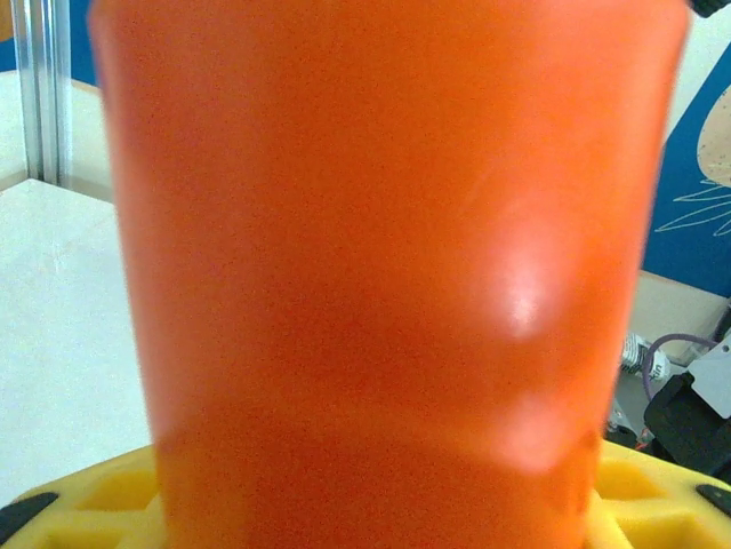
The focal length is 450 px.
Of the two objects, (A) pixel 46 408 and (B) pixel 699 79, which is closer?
(A) pixel 46 408

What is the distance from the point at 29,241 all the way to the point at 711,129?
0.775 m

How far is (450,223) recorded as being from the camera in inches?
1.88

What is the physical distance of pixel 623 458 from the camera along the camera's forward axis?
0.227ft

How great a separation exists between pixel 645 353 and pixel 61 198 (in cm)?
80.6

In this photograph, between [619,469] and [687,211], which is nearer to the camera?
[619,469]

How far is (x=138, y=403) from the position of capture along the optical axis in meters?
0.360

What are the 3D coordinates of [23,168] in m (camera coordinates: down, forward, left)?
(-0.139, 0.590, 0.455)

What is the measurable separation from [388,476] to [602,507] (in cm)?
3.1

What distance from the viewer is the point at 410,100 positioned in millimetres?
46

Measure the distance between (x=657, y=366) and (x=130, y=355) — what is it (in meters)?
0.651

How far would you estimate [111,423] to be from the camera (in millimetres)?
339

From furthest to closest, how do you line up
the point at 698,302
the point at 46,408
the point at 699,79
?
the point at 698,302
the point at 699,79
the point at 46,408

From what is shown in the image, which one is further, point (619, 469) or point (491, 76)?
point (619, 469)

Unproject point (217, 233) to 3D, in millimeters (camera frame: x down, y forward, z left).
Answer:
(-4, 48, 16)

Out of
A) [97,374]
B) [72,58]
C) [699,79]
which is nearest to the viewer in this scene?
[97,374]

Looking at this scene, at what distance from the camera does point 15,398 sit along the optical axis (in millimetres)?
332

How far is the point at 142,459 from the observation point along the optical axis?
0.230 ft

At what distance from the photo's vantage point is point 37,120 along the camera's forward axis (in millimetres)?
573

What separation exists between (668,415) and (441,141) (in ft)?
1.427

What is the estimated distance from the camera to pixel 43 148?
0.593 m

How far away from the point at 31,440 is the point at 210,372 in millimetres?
353

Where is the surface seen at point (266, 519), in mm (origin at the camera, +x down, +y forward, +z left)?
(28, 52, 12)
